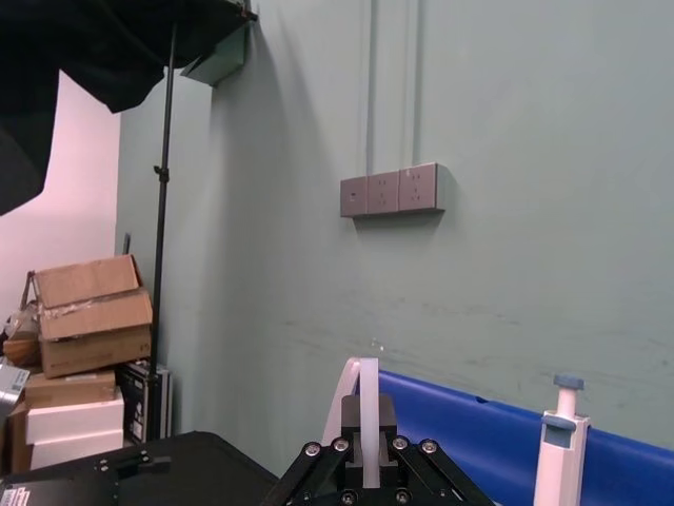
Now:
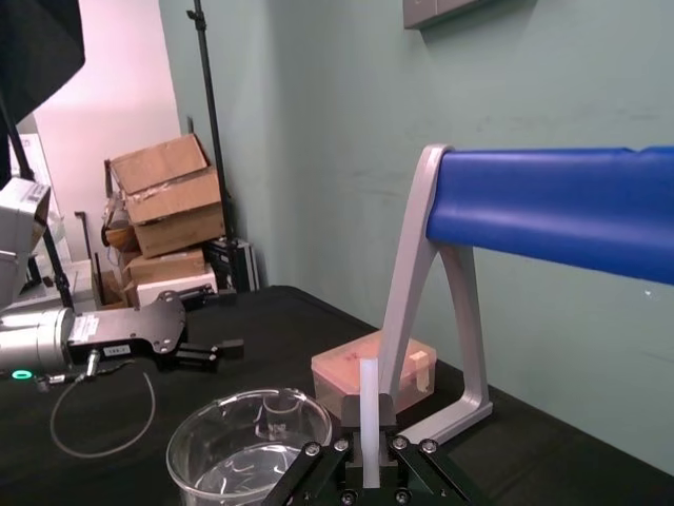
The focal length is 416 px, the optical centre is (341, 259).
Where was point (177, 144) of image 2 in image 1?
[111, 263]
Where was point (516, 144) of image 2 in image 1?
[424, 324]
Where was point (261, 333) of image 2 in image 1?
[179, 491]
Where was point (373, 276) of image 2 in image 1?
[293, 422]
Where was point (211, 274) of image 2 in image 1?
[119, 401]
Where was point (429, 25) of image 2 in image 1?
[360, 217]
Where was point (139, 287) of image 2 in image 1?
[31, 411]
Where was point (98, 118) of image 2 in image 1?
[29, 223]
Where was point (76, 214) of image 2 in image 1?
out of view
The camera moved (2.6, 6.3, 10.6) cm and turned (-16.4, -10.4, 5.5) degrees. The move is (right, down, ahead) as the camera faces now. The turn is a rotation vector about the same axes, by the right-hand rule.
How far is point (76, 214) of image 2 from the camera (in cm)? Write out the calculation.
In image 1: out of view, so can't triangulate
Estimated depth ≈ 228.1 cm
